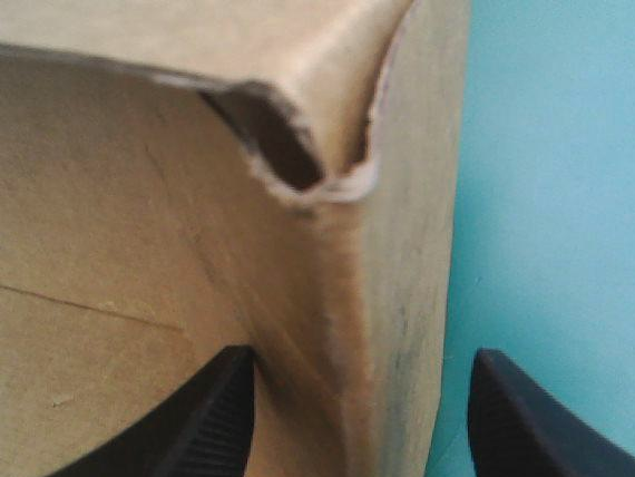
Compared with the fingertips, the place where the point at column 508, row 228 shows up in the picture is higher.
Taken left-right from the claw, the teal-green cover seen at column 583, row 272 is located 9.2 cm to the right.
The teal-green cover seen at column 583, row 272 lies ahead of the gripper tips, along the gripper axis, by 10.6 cm.
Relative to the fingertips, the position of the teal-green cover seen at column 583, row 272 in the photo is higher.
